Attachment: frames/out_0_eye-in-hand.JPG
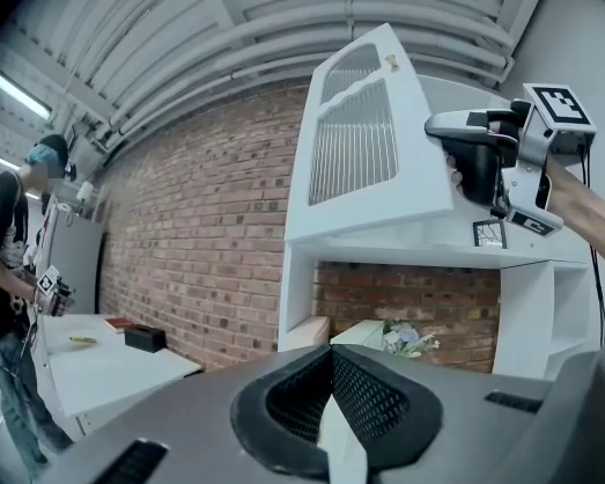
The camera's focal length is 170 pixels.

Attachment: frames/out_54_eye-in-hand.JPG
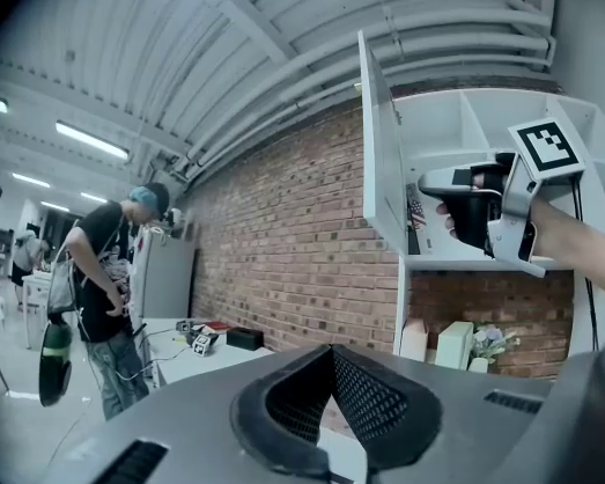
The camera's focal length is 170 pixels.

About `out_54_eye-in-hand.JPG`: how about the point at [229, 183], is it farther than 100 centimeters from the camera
yep
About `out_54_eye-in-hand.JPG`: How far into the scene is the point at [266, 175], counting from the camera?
The z-distance from the camera to the point at [266, 175] is 144.0 centimeters.
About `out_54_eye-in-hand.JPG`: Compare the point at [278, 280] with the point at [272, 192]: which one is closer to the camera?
In the comparison between the point at [278, 280] and the point at [272, 192], the closer to the camera is the point at [278, 280].
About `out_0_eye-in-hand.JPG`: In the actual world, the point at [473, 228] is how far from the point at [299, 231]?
The vector from the point at [473, 228] to the point at [299, 231] has a length of 62.4 centimeters.
